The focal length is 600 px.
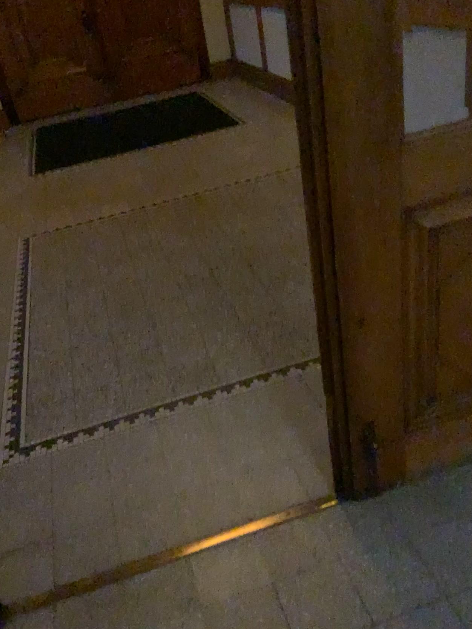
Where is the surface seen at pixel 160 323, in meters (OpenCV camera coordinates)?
(-0.36, 0.04, 2.89)

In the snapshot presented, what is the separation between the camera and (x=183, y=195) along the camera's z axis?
4.37 m

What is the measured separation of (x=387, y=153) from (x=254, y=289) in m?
1.75

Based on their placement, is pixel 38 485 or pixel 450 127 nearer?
pixel 450 127

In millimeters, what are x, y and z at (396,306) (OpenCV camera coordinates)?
(405, -20, 1528)

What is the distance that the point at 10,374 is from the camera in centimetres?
272

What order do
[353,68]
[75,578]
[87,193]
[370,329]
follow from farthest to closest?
1. [87,193]
2. [75,578]
3. [370,329]
4. [353,68]

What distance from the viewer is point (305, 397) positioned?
2.28 meters

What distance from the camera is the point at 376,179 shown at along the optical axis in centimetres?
133

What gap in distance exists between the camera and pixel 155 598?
5.41 feet

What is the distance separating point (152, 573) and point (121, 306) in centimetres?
162

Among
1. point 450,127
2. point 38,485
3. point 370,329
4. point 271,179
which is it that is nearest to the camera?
point 450,127

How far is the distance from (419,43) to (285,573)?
3327 millimetres

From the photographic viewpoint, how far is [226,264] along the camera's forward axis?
333 centimetres

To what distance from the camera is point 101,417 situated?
92.8 inches

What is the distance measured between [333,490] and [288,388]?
0.55 m

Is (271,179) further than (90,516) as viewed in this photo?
Yes

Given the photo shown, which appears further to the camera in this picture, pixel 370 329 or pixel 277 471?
pixel 277 471

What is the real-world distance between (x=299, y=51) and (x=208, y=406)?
57.3 inches

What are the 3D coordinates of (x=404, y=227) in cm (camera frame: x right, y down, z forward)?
(40, -21, 143)

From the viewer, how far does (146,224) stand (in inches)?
159

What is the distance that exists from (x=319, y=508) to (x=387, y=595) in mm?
333

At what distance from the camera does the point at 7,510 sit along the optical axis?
2020 millimetres
